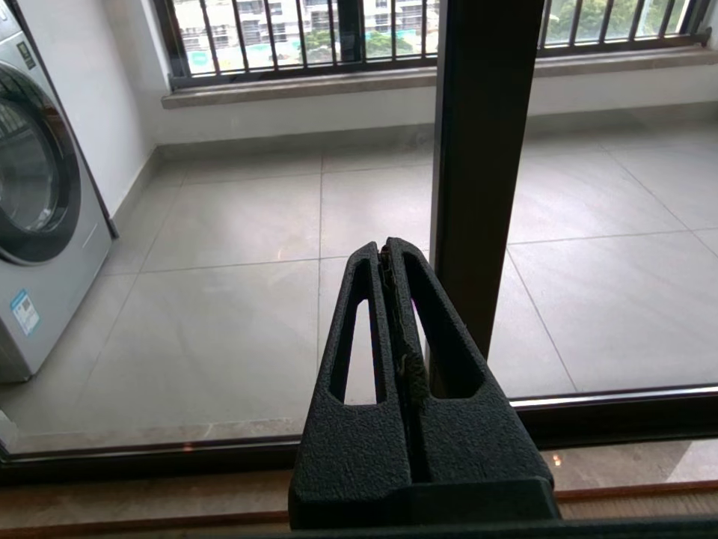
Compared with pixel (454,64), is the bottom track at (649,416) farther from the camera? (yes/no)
Yes
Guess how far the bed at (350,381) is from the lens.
I can't find the bed in this picture.
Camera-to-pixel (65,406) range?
I'd say 1.19 m.
